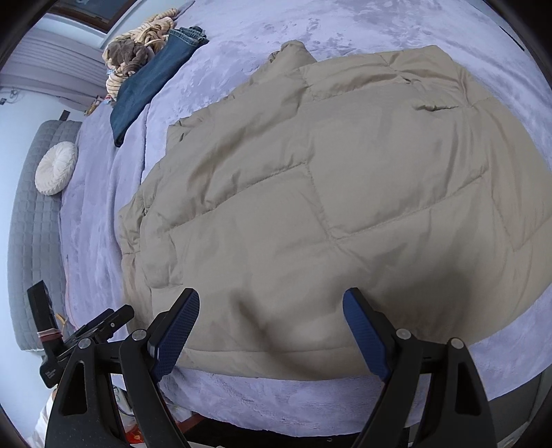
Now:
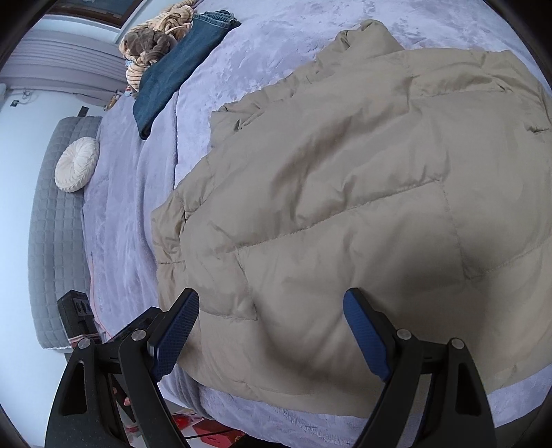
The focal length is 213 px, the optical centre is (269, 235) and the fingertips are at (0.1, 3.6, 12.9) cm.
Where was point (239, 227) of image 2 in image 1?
[171, 212]
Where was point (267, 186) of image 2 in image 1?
[186, 182]
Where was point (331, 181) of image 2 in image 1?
[227, 174]
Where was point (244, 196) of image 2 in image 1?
[174, 190]
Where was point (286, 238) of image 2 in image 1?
[199, 217]
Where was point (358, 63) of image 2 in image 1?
[265, 82]
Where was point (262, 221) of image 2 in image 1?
[184, 207]
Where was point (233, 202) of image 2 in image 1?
[167, 195]
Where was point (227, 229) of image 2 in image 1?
[163, 213]
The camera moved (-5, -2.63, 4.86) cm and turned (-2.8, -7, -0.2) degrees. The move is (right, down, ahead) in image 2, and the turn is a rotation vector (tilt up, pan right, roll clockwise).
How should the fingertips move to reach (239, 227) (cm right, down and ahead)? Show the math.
Same point in image 1: (171, 212)
Lens distortion: too large to triangulate
Depth by eye ≈ 15.0 cm
Right of the camera = (x - centre x) · depth / focal length = (239 - 269) · 15.0 / 213 = -2.1 cm
Down from the camera = (y - centre y) · depth / focal length = (227 - 235) · 15.0 / 213 = -0.6 cm
Offset = (right, down, depth) - fingertips = (-2.1, -0.6, 15.0) - (0.1, 3.6, 12.9) = (-2.2, -4.2, 2.1) cm
Between the fingers? no
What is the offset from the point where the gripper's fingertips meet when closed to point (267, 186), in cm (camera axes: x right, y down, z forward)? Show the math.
Same point in image 1: (186, 182)
Lens distortion: too large to triangulate
Depth by eye ≈ 13.3 cm
Right of the camera = (x - centre x) · depth / focal length = (267 - 269) · 13.3 / 213 = -0.1 cm
Down from the camera = (y - centre y) · depth / focal length = (186 - 235) · 13.3 / 213 = -3.1 cm
Offset = (right, down, depth) - fingertips = (-0.1, -3.1, 13.3) - (0.1, 3.6, 12.9) = (-0.2, -6.7, 0.4) cm
Between the fingers? no
